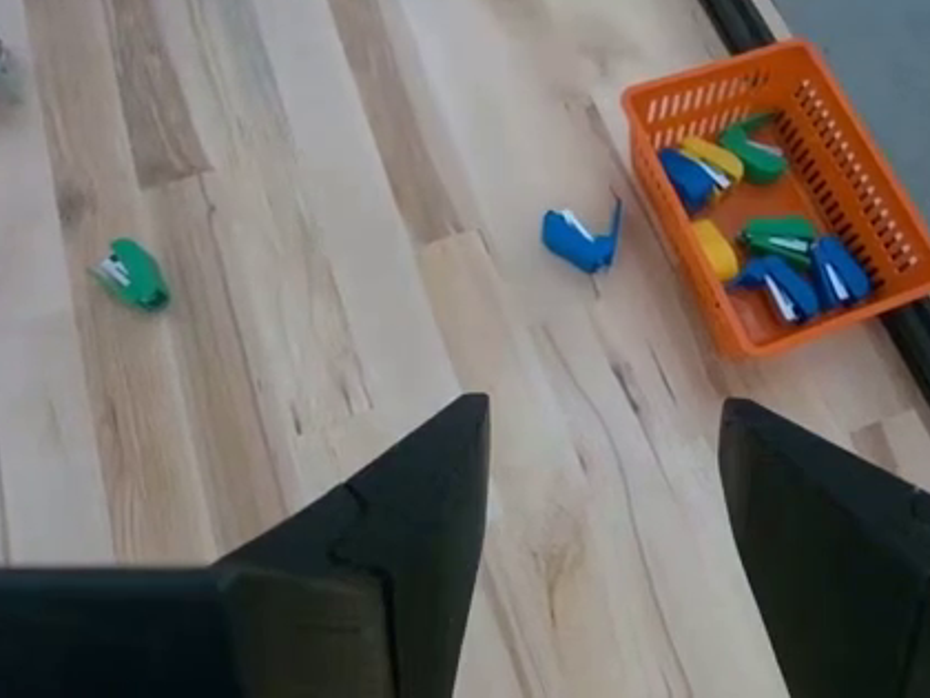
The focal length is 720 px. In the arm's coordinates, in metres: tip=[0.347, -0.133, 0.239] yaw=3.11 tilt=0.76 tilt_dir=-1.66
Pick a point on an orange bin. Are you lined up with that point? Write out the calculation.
Orange bin: at (840, 189)
Spot straight below the gripper: (531, 547)
Gap right in the picture ≈ 0.164 m
Gap up in the picture ≈ 0.182 m
Picture right, in the arm's axes = (cos(yaw), sin(yaw)) = (cos(3.11), sin(3.11)) = (-1.000, 0.032)
Picture up, in the arm's axes = (-sin(yaw), cos(yaw)) = (-0.032, -1.000)
Move = gap right × picture right + gap up × picture up = 0.164 × (-1.000, 0.032) + 0.182 × (-0.032, -1.000) = (-0.170, -0.177) m
Target = tip + move = (0.347, -0.133) + (-0.170, -0.177) = (0.177, -0.310) m
Distance to move = √((-0.170)² + (-0.177)²) = 0.245 m
Lined up (within 0.02 m)? 0.245 ≥ 0.02, so no
